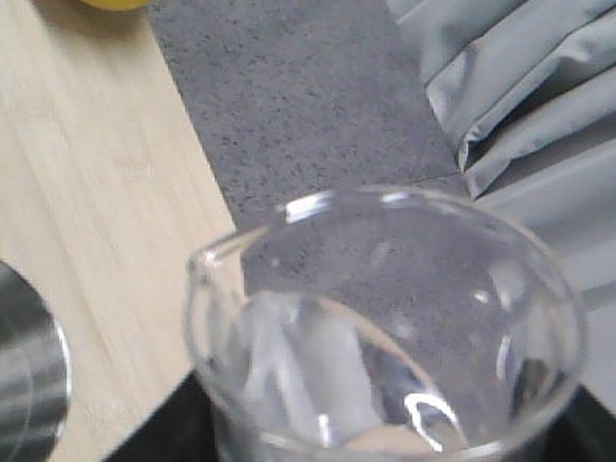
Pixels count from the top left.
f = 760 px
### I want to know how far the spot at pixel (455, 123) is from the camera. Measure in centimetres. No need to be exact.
66 cm

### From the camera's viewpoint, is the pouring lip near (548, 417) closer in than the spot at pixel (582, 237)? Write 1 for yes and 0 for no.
1

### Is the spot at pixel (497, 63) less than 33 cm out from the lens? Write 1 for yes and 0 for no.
0

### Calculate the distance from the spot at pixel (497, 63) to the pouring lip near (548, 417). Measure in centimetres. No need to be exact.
57 cm

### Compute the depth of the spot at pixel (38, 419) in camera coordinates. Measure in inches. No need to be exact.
6 in

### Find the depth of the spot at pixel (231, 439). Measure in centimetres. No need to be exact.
10 cm

